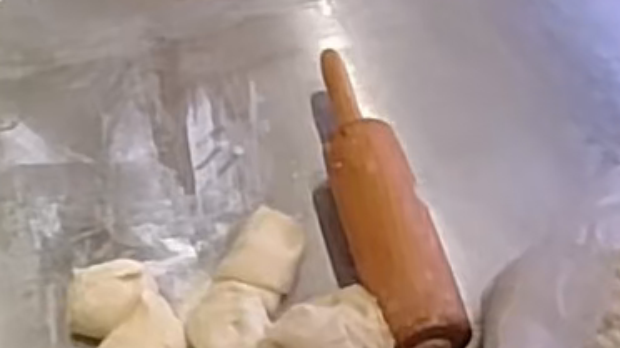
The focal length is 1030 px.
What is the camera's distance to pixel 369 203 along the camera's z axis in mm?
663

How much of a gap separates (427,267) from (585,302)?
15.6cm

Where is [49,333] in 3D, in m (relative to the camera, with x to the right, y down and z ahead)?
(-0.165, 0.102, 0.644)

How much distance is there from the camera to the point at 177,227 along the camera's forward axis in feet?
2.32

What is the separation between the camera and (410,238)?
641 millimetres

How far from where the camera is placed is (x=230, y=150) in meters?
0.76

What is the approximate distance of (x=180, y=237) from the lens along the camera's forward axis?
0.70 metres

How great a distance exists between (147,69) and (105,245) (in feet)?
0.57

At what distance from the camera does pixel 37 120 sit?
0.76 meters

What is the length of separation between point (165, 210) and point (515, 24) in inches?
12.93

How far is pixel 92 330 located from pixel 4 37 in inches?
12.05

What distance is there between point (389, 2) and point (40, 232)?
36.1 centimetres

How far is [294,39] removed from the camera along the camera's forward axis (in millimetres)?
840

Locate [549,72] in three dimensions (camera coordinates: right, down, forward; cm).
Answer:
(18.4, -7.9, 82.6)

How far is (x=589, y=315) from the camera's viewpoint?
48.2 centimetres

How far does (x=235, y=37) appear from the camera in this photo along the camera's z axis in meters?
0.84

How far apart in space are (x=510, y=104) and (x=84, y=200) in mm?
337

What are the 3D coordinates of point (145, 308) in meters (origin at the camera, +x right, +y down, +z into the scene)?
(-0.099, 0.082, 0.620)
